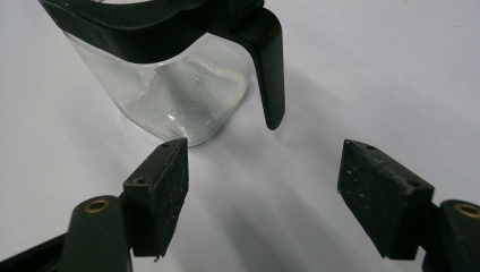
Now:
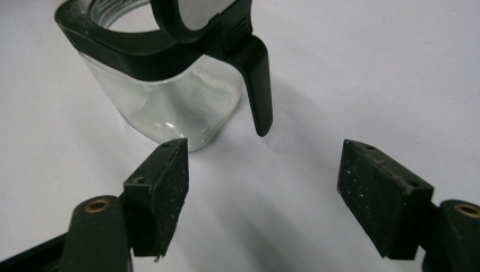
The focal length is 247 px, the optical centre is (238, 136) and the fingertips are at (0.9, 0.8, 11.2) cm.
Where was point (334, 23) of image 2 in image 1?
[351, 6]
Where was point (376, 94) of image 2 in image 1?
[399, 83]
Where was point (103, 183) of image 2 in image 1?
[98, 180]
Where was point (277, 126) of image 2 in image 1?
[289, 118]
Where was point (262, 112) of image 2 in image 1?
[273, 102]
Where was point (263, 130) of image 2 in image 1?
[274, 123]
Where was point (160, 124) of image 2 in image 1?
[159, 115]
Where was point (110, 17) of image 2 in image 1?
out of view
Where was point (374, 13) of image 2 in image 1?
out of view
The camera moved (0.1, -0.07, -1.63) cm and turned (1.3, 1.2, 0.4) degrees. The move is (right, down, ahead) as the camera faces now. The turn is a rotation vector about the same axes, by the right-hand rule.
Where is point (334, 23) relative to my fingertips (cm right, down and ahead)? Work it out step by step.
In image 1: (351, 6)
Lens distortion: small
Corrected for the turn = (351, 6) rotated by (-1.3, -1.2, -0.4) degrees = (343, 13)
Parallax in y = 13 - 23 = -10 px
Pixels from centre = 13 - 136 = -123 px
Depth = (focal length × move down - pixels from centre × move ahead) / parallax = (247 × (-0.07) - (-123) × (-1.63)) / (-10) = (-17.29 - 200.49) / (-10) = -217.78 / (-10) = 21.8 cm
Right of the camera ≈ 8.5 cm
Down from the camera ≈ -10.1 cm
Offset = (right, down, depth) - fingertips = (8.5, -10.1, 21.8) - (0.9, 0.8, 11.2) = (7.6, -10.9, 10.6) cm
Would the fingertips close on that exact spot? no
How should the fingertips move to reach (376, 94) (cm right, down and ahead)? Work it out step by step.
In image 1: (399, 83)
Lens distortion: small
Corrected for the turn = (399, 83) rotated by (-1.3, -1.2, -0.4) degrees = (391, 88)
Parallax in x = 391 - 376 = 15 px
Pixels from centre = 391 - 238 = 153 px
Depth = (focal length × move right - pixels from centre × move ahead) / parallax = (247 × 0.1 - 153 × (-1.63)) / 15 = (24.7 - (-249.39)) / 15 = 274.09 / 15 = 18.3 cm
Right of the camera = (x - centre x) × depth / focal length = (376 - 238) × 18.3 / 247 = 10.2 cm
Down from the camera = (y - centre y) × depth / focal length = (94 - 136) × 18.3 / 247 = -3.1 cm
Offset = (right, down, depth) - fingertips = (10.2, -3.1, 18.3) - (0.9, 0.8, 11.2) = (9.3, -3.9, 7.1) cm
Would the fingertips close on that exact spot? no
